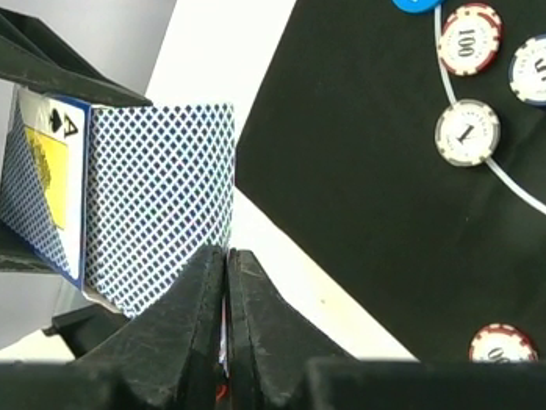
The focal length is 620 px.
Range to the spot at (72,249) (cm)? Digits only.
21.5
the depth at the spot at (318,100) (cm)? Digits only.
48.4
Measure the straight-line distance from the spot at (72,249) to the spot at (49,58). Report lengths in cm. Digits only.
9.2
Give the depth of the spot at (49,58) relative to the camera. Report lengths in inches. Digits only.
10.1
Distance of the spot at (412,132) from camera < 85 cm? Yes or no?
yes
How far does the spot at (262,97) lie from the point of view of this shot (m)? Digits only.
0.532
